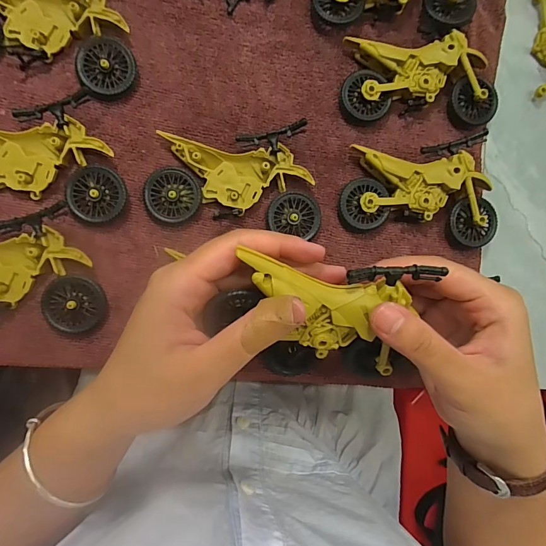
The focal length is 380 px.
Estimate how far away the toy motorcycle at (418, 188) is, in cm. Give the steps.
Opposite edges: (338, 210), (495, 210)
Physical size ≈ 11.5 cm
Size in the image = 495 − 338 = 157 px
Depth = focal length × physical size ÷ size in the image = 380 × 11.5 ÷ 157 = 27.8 cm
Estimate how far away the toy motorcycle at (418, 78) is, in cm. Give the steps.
Opposite edges: (339, 91), (497, 98)
Physical size ≈ 11.6 cm
Size in the image = √((497 − 339)² + (98 − 91)²) = 158 px
Depth = focal length × physical size ÷ size in the image = 380 × 11.6 ÷ 158 = 27.9 cm
